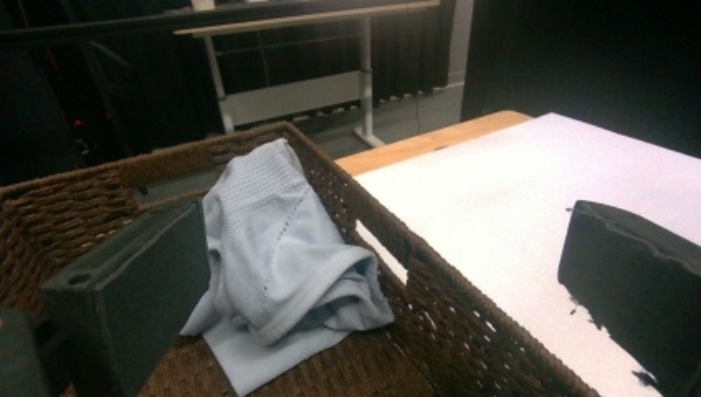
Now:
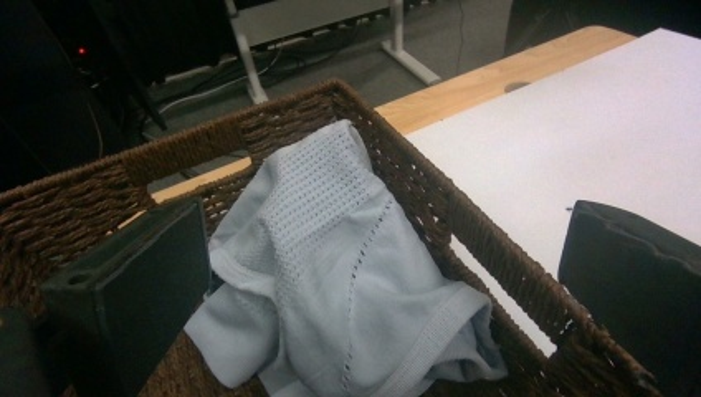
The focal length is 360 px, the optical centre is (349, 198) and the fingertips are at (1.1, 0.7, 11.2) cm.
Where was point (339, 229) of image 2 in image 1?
[271, 205]
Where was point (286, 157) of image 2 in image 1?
[239, 160]
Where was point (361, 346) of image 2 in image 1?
[277, 277]
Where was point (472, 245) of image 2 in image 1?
[367, 223]
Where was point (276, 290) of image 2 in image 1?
[221, 240]
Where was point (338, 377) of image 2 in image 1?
[258, 297]
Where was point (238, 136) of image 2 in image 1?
[209, 157]
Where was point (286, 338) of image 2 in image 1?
[225, 272]
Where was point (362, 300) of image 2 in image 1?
[282, 250]
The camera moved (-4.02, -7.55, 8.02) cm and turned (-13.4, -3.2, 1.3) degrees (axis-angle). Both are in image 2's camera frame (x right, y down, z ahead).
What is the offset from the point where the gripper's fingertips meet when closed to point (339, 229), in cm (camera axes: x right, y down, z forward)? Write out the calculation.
Match in image 1: (271, 205)
Lens distortion: small
Corrected for the turn = (271, 205) rotated by (13.4, 3.2, -1.3) degrees = (290, 122)
Shift in y = 122 - 229 = -107 px
Pixels from centre = 122 - 198 = -76 px
Depth = (focal length * move down - pixels from centre * move ahead) / shift = (360 * (-7.55) - (-76) * 8.02) / (-107) = (-2718 - (-609.52)) / (-107) = -2108.48 / (-107) = 19.7 cm
Right of the camera = (x - centre x) * depth / focal length = (339 - 349) * 19.7 / 360 = -0.5 cm
Down from the camera = (y - centre y) * depth / focal length = (229 - 198) * 19.7 / 360 = 1.7 cm
Offset = (right, down, depth) - fingertips = (-0.5, 1.7, 19.7) - (1.1, 0.7, 11.2) = (-1.6, 1.0, 8.5) cm
Would the fingertips close on that exact spot? no
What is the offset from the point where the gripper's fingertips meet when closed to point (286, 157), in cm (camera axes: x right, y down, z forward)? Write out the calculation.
Match in image 1: (239, 160)
Lens distortion: small
Corrected for the turn = (239, 160) rotated by (13.4, 3.2, -1.3) degrees = (254, 75)
Shift in y = 75 - 157 = -82 px
Pixels from centre = 75 - 198 = -123 px
Depth = (focal length * move down - pixels from centre * move ahead) / shift = (360 * (-7.55) - (-123) * 8.02) / (-82) = (-2718 - (-986.46)) / (-82) = -1731.54 / (-82) = 21.1 cm
Right of the camera = (x - centre x) * depth / focal length = (286 - 349) * 21.1 / 360 = -3.7 cm
Down from the camera = (y - centre y) * depth / focal length = (157 - 198) * 21.1 / 360 = -2.4 cm
Offset = (right, down, depth) - fingertips = (-3.7, -2.4, 21.1) - (1.1, 0.7, 11.2) = (-4.8, -3.1, 9.9) cm
Would the fingertips close on that exact spot? no
